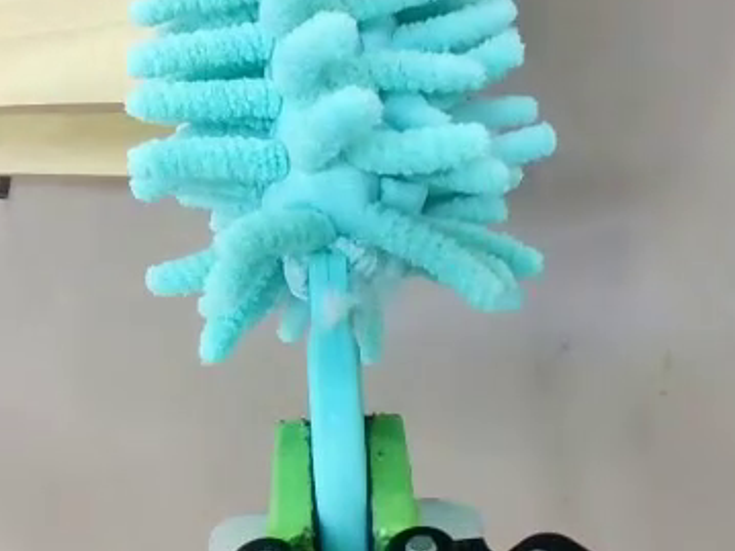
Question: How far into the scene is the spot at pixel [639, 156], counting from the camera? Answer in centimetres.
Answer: 51.8 cm.

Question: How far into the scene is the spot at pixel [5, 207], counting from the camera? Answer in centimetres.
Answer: 61.0 cm.

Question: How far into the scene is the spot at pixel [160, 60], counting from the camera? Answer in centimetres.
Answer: 12.3 cm.

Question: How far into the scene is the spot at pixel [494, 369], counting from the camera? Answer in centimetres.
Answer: 53.7 cm.

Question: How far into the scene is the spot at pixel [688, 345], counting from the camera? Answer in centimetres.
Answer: 51.2 cm.

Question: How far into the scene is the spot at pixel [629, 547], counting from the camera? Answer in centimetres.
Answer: 51.8 cm.

